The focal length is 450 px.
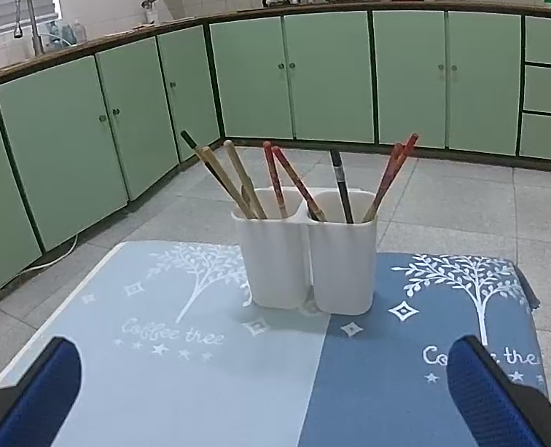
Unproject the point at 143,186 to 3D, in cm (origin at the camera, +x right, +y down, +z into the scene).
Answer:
(-62.8, -17.6, 207.3)

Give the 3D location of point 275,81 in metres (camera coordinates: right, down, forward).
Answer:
(0.000, -0.773, 2.360)

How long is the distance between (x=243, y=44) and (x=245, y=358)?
2.195m

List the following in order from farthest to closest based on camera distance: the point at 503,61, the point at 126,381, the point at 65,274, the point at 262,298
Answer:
the point at 503,61
the point at 65,274
the point at 262,298
the point at 126,381

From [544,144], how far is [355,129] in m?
0.992

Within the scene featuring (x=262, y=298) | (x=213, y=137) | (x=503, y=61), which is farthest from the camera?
(x=213, y=137)

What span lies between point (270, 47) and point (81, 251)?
55.93 inches

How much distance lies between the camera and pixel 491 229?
1.547 m

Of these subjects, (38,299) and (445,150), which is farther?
(445,150)

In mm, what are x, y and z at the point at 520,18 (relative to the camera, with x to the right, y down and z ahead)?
(1110, -917, 1639)

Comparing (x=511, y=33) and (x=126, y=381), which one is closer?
(x=126, y=381)

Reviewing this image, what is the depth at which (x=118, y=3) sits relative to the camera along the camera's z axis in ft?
7.881

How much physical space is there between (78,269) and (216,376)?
138.0cm

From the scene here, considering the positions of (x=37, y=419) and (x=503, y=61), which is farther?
(x=503, y=61)

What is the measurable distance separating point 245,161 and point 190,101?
0.452 metres

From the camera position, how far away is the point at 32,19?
1.762 m

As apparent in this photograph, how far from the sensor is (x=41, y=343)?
492mm

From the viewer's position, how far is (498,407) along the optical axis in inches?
3.32

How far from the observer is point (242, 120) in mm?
2581

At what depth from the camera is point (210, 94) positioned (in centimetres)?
251.2

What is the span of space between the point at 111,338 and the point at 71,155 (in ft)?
4.564

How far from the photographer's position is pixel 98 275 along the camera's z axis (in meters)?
0.617

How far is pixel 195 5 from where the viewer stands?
9.482 feet
